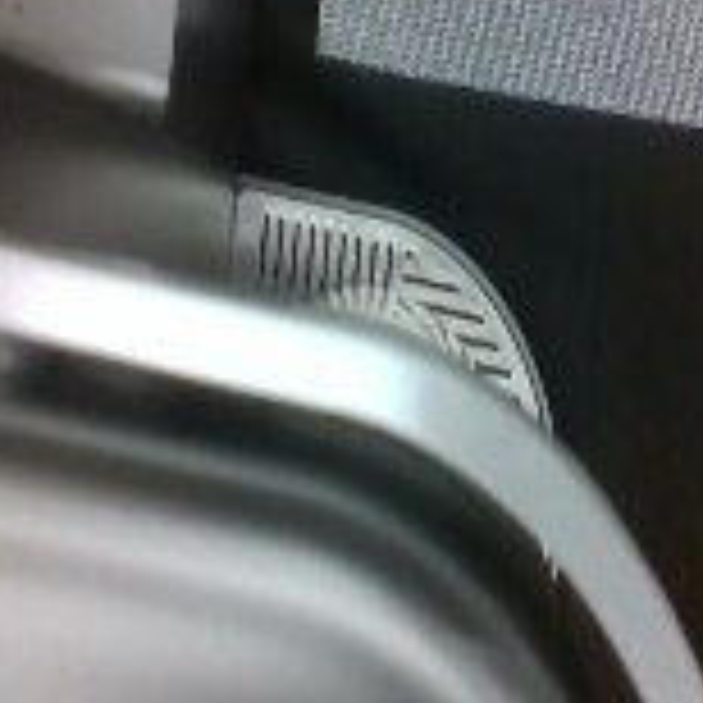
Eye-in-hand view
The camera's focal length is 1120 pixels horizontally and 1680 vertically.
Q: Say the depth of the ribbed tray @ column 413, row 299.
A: around 401 millimetres
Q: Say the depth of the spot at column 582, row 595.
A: around 133 millimetres
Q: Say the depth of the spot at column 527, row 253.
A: around 420 millimetres
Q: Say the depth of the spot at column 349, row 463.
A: around 135 millimetres
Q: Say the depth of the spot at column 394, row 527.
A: around 128 millimetres
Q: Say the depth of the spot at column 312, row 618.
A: around 122 millimetres
